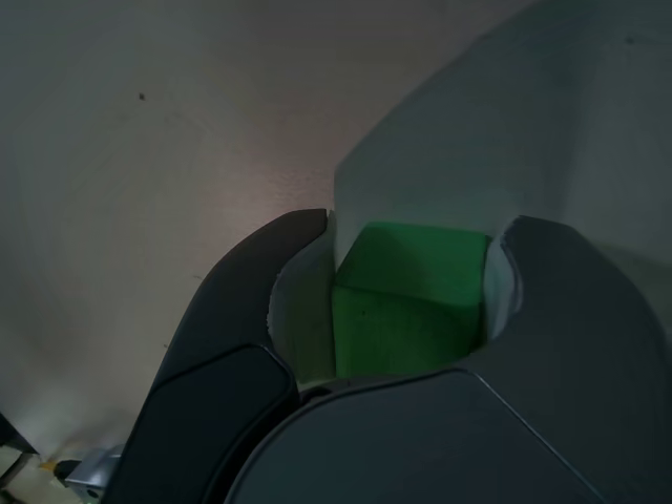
(1) Kindly provide the distance between the surface at 151,218 and the green cube at 410,298.
Solution: 129 mm
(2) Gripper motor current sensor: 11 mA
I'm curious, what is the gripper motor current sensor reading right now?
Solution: 11 mA
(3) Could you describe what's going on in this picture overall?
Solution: A dark gripper reaches in from the bottom of a dimly lit view, with a green block between its two fingers. Behind it is a pale, greyish surface with a few small dark specks. Part of some metallic and dark equipment shows in the lower left corner.
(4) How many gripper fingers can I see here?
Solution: There are two gripper fingers in view.
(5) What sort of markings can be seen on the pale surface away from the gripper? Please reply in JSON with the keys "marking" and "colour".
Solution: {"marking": "small scattered specks", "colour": "dark"}
(6) Distance of the green cube at 410,298 from the lens?
Solution: 101 mm
